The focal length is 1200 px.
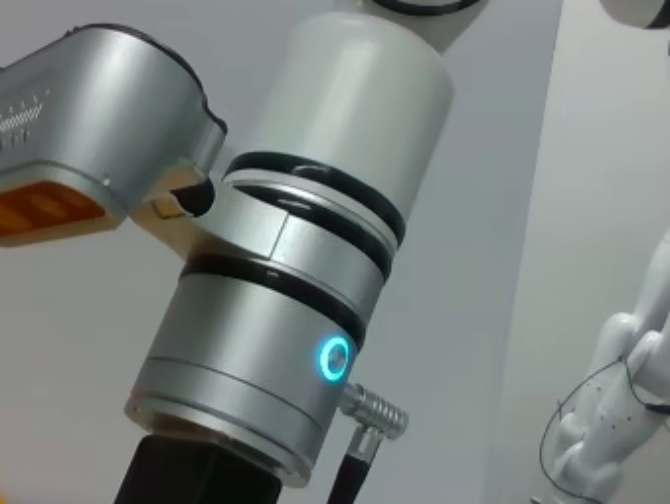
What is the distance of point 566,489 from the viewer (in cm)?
199.2

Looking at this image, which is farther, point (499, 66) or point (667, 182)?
point (667, 182)

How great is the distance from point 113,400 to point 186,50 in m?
0.246

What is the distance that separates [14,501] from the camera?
0.839 metres

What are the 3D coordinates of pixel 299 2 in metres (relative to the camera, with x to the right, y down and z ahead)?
(-0.024, -0.163, 0.793)

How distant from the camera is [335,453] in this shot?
80.8 cm

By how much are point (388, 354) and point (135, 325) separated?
0.573ft

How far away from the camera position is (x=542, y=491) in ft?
6.759

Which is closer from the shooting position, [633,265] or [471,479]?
[471,479]

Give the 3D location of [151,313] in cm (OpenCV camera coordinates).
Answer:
(-12.6, 4.2, 81.8)

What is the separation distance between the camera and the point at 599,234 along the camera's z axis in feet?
7.918

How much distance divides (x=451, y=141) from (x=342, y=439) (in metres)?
0.209

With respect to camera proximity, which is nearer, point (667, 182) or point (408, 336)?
point (408, 336)

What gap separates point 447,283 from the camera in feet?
2.590

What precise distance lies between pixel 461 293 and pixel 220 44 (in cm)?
22.8

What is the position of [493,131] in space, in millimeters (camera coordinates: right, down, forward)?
(99, -76, 781)

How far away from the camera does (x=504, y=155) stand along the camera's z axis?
0.781m

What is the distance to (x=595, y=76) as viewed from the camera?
7.885 ft

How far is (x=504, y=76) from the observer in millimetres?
778

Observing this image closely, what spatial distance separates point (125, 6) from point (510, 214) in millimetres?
291

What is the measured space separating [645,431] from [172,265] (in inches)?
50.84
